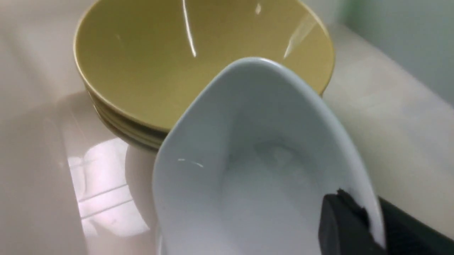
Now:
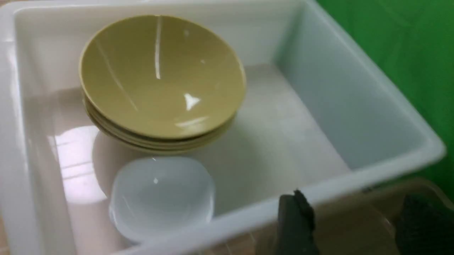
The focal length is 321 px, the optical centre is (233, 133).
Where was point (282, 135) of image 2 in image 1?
[382, 113]
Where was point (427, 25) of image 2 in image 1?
out of view
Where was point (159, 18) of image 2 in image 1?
out of view
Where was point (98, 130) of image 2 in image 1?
[125, 143]
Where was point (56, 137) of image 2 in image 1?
[71, 159]
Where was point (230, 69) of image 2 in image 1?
[297, 22]
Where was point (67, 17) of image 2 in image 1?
out of view
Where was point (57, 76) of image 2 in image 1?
[63, 78]
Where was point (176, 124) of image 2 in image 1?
hidden
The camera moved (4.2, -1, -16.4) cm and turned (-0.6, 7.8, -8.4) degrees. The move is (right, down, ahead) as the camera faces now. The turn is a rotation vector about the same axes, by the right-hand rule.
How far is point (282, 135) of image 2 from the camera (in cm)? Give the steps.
Same point in image 1: (382, 113)
Lens distortion: small
With the camera's turn undone = (382, 113) rotated by (0.6, -7.8, 8.4) degrees = (333, 129)
Shift in x = 333 - 282 = 51 px
Pixels from centre = 333 - 233 = 100 px
Depth = (focal length · move right - pixels from centre · move ahead) / shift = (321 · 4.2 - 100 · (-16.4)) / 51 = (1348.2 - (-1640)) / 51 = 2988.2 / 51 = 58.6 cm
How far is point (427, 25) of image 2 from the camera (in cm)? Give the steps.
Same point in image 1: out of view, so can't triangulate
Depth by eye ≈ 44.7 cm
